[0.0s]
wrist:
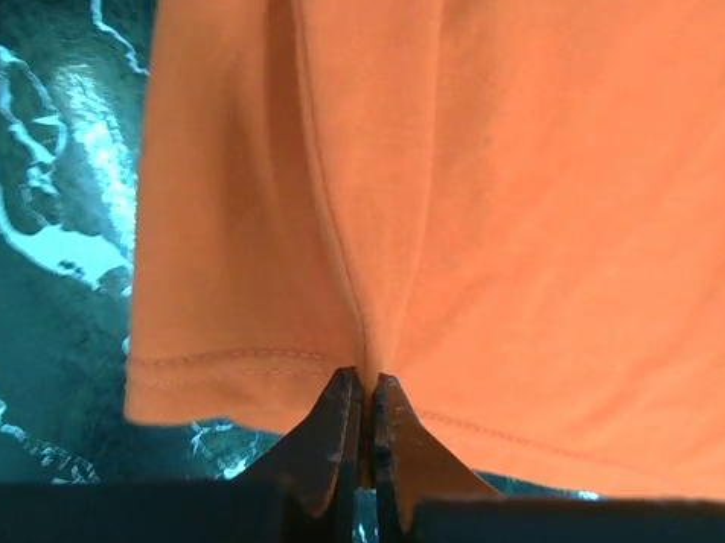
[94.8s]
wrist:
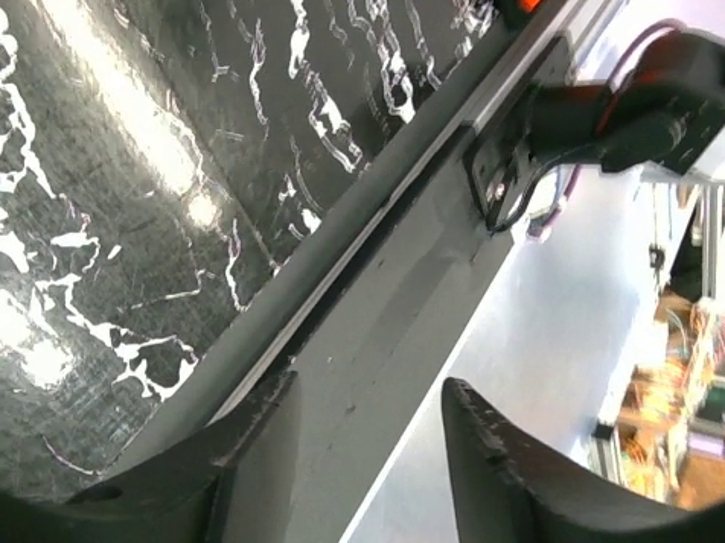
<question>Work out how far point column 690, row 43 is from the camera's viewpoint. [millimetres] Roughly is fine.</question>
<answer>The depth of point column 690, row 43 is 390 mm.</answer>
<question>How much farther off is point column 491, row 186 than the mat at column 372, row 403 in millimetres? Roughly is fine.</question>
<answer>With the mat at column 372, row 403 set to zero depth, point column 491, row 186 sits at 73 mm.</answer>
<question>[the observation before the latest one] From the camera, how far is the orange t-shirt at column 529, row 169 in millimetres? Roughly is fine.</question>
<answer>The orange t-shirt at column 529, row 169 has a depth from the camera of 176 mm.</answer>
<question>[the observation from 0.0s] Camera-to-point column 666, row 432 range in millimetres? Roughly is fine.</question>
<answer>Point column 666, row 432 is at a depth of 233 mm.</answer>
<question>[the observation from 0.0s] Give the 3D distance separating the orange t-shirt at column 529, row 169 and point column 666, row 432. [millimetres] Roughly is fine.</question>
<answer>Measured point to point, the orange t-shirt at column 529, row 169 and point column 666, row 432 are 134 mm apart.</answer>
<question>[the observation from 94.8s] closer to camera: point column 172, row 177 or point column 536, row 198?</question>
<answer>Of point column 172, row 177 and point column 536, row 198, the shallower in depth is point column 172, row 177.</answer>
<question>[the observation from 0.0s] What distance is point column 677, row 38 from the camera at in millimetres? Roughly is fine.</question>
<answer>Looking through the camera, point column 677, row 38 is about 170 mm away.</answer>
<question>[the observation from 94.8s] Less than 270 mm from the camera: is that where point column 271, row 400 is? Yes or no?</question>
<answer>yes</answer>
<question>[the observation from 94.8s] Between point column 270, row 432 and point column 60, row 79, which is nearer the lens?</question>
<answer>Comparing point column 60, row 79 with point column 270, row 432, the nearer to the camera is point column 270, row 432.</answer>
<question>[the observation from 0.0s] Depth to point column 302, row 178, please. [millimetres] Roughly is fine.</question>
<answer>Relative to the camera, point column 302, row 178 sits at a depth of 160 mm.</answer>
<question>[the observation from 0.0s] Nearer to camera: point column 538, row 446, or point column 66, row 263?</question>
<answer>Of point column 538, row 446 and point column 66, row 263, the camera is closer to point column 66, row 263.</answer>
